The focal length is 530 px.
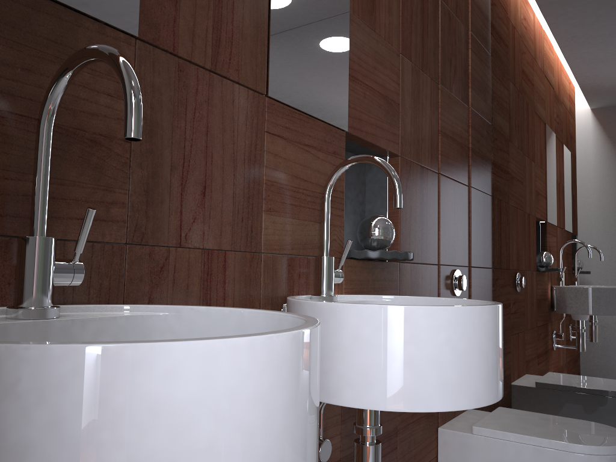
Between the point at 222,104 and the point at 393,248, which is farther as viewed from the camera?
the point at 393,248

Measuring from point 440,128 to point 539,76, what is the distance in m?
0.73

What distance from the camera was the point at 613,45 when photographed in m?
2.13

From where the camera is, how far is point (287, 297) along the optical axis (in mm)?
1053

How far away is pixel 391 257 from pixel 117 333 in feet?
2.61

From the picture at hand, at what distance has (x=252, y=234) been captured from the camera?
103 cm

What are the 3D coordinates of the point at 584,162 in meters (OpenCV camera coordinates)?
(1.11, -0.28, 2.15)

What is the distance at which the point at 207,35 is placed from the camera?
95cm

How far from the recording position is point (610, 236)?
2.08 m

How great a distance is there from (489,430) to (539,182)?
3.55 feet

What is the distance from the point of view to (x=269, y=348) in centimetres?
41

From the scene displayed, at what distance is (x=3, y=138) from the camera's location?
0.66 metres

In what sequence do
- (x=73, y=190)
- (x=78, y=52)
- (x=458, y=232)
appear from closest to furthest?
(x=78, y=52) → (x=73, y=190) → (x=458, y=232)

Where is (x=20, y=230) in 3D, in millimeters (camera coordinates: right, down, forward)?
(-360, 0, 668)

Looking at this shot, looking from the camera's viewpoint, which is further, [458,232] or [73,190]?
[458,232]

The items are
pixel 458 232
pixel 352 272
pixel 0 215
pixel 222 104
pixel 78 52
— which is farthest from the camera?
pixel 458 232

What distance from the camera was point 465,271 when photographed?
6.73ft

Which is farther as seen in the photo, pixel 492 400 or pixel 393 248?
pixel 393 248

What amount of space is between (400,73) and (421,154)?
0.27 meters

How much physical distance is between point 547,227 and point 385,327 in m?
1.62

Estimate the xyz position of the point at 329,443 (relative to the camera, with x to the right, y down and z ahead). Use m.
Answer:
(0.05, 0.45, 1.13)

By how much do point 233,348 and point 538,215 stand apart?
6.95 ft

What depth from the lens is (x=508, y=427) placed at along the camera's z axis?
5.61ft
